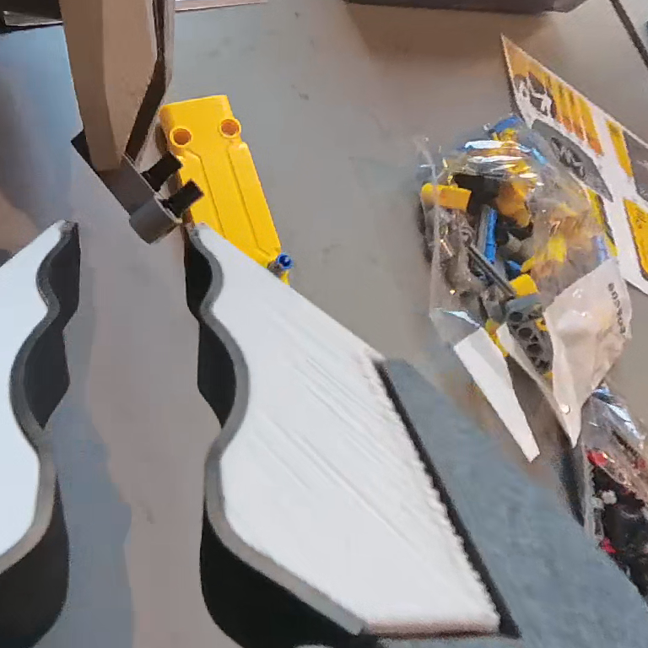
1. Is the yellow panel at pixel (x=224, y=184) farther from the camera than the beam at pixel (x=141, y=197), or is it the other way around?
the yellow panel
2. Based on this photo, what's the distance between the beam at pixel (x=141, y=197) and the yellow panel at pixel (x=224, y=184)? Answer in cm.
6 cm
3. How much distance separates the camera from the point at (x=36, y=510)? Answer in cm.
7 cm
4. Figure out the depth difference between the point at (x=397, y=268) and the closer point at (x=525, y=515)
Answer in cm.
19 cm
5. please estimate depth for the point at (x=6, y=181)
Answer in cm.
17 cm
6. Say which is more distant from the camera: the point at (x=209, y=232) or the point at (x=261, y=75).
the point at (x=261, y=75)
